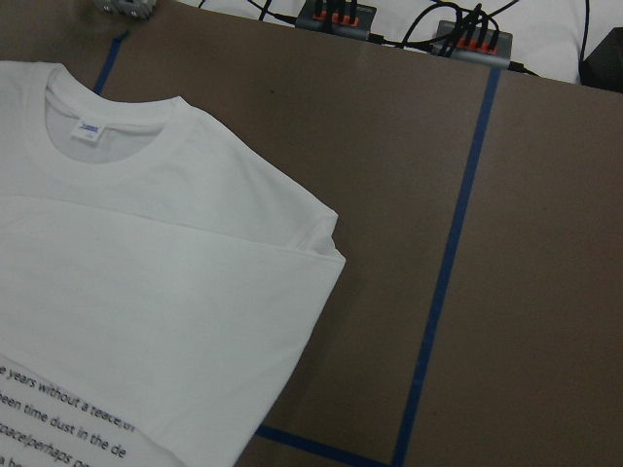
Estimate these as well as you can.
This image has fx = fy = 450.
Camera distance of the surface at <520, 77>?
Roughly 45.6 cm.

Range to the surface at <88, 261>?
Roughly 44.0 cm.

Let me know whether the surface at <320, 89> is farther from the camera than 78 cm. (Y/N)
N.

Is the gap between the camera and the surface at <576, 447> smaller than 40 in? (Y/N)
Y.

